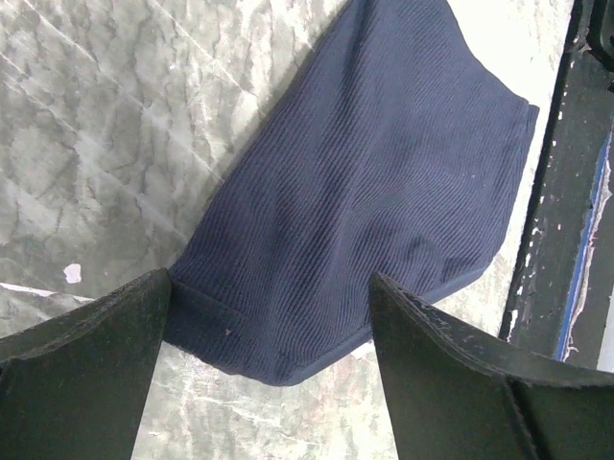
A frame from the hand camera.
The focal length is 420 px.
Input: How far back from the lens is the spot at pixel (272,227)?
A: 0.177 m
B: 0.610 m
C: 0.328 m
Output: A
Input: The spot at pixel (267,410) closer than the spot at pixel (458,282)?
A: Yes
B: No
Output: A
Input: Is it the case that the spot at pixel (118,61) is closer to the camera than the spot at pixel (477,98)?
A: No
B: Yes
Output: B
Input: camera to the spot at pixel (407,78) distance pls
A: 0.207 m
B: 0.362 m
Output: A
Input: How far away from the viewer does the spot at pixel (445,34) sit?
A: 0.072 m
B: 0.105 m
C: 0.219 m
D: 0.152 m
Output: C
